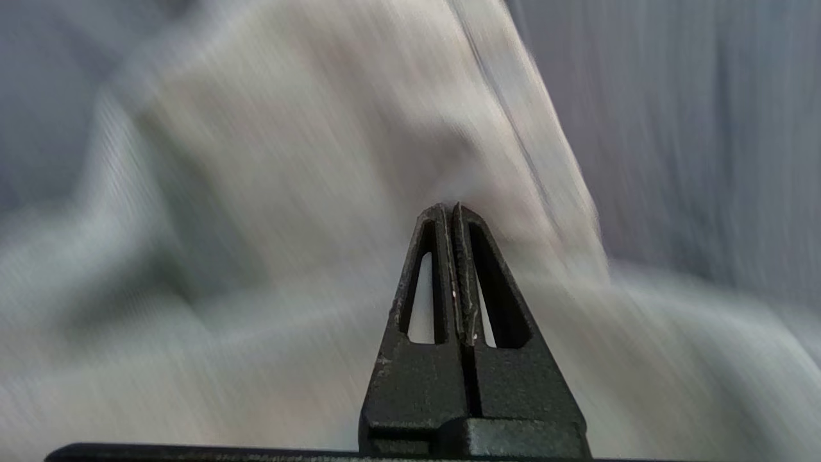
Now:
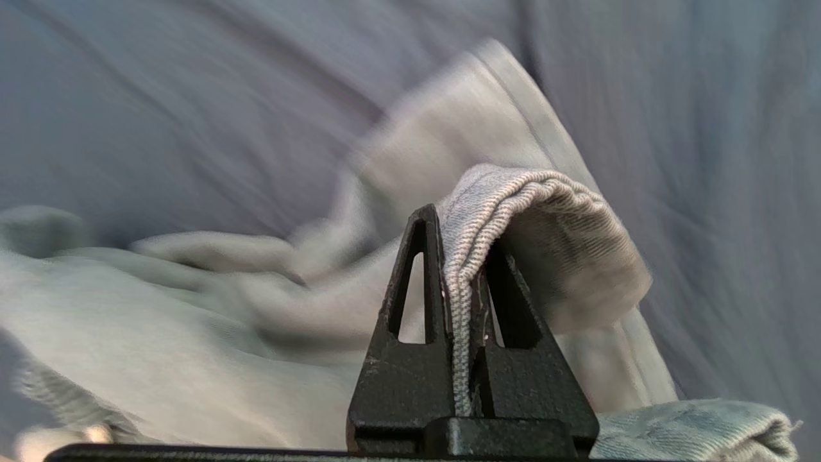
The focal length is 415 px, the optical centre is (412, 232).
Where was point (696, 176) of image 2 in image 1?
[698, 146]
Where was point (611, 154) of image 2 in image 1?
[586, 104]
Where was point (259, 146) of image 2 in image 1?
out of view
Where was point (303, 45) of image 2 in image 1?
out of view
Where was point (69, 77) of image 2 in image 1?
out of view
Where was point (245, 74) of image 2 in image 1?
out of view
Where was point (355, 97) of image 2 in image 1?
out of view
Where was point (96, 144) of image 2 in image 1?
out of view
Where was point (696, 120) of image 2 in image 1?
[701, 64]
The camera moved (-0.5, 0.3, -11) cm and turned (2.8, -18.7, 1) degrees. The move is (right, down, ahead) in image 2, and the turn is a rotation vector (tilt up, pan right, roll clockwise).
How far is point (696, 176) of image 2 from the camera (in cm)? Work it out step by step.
Same point in image 1: (698, 146)
Lens distortion: small
Without the rotation = (698, 146) rotated by (-2.8, 18.7, -1) degrees = (960, 131)
Parallax in x = 960 - 696 = 264 px
Pixels from centre = 960 - 412 = 548 px
Depth = (focal length * move right - pixels from centre * move ahead) / parallax = (415 * (-0.5) - 548 * (-11)) / 264 = (-207.5 - (-6028)) / 264 = 5820.5 / 264 = 22.0 cm
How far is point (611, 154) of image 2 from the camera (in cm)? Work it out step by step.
Same point in image 1: (586, 104)
Lens distortion: small
Without the rotation = (586, 104) rotated by (-2.8, 18.7, -1) degrees = (771, 95)
Parallax in x = 771 - 611 = 160 px
Pixels from centre = 771 - 412 = 359 px
Depth = (focal length * move right - pixels from centre * move ahead) / parallax = (415 * (-0.5) - 359 * (-11)) / 160 = (-207.5 - (-3949)) / 160 = 3741.5 / 160 = 23.4 cm
